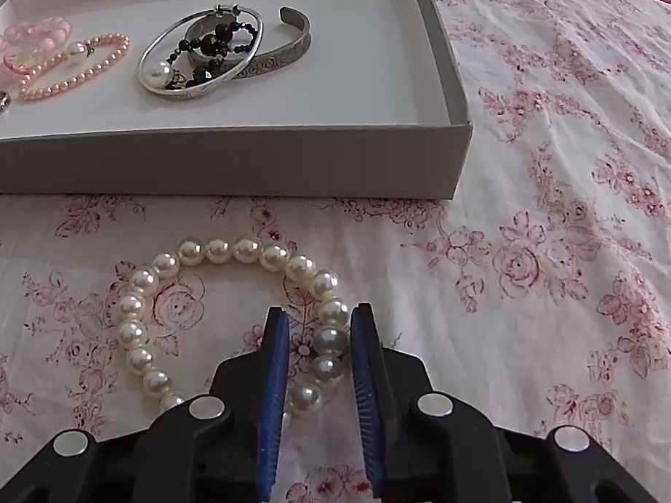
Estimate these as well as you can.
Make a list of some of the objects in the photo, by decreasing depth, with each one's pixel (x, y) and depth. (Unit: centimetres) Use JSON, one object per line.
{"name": "pink pearl bracelet", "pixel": [120, 43], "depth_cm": 23.7}
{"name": "black bead bracelet", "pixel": [215, 45], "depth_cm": 20.9}
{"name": "silver bangle", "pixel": [284, 55], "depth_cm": 20.9}
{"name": "silver bangle", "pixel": [160, 78], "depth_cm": 19.6}
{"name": "white pearl necklace", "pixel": [326, 368], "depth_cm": 11.8}

